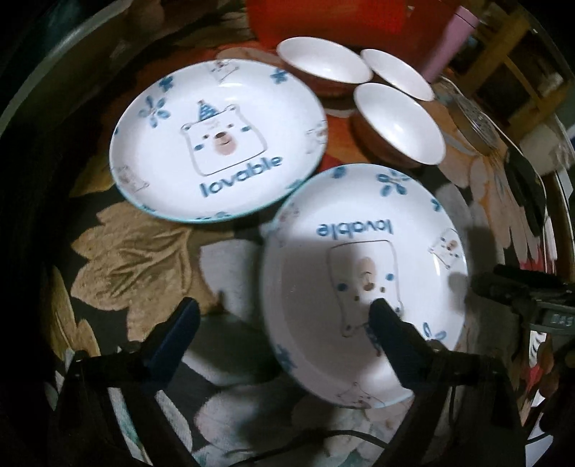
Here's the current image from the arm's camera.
(1) Check if the spot at pixel (131, 186) is closer to camera than the spot at pixel (369, 293). Reply YES or NO.
Solution: YES
(2) Check if the spot at pixel (357, 70) is closer to camera than the spot at pixel (386, 403). Reply YES or NO.
Solution: NO
(3) Check if the spot at pixel (217, 383) is closer to camera than the spot at pixel (395, 113). Reply YES or NO.
Solution: YES
(4) Tell me the distance from the viewpoint to the spot at pixel (356, 364).
Solution: It's 146 mm away.
(5) Length of the straight line joining the spot at pixel (217, 383) and the spot at pixel (356, 364)?
Solution: The distance is about 108 mm.
(6) Quick check: how far is the spot at pixel (395, 113) from the spot at pixel (131, 186)?
Solution: The distance is about 269 mm.
